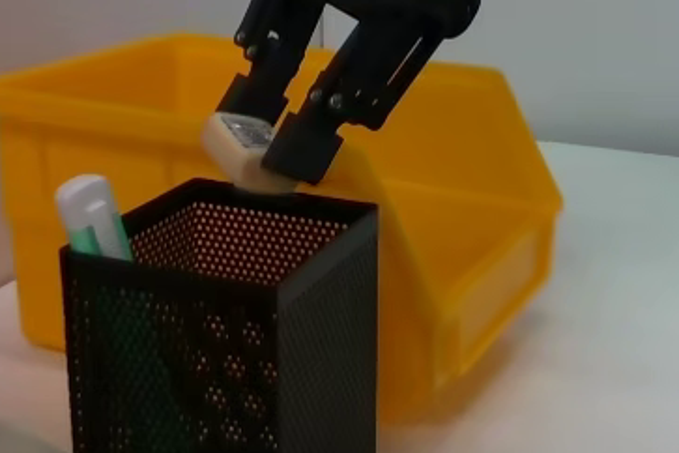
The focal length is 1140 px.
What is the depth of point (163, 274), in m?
0.326
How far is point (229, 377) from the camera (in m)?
0.329
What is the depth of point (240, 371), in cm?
32.8
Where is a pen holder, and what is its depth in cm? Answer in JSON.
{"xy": [221, 350], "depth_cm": 32.8}
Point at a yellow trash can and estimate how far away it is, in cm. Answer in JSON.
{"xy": [457, 178], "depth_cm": 54.7}
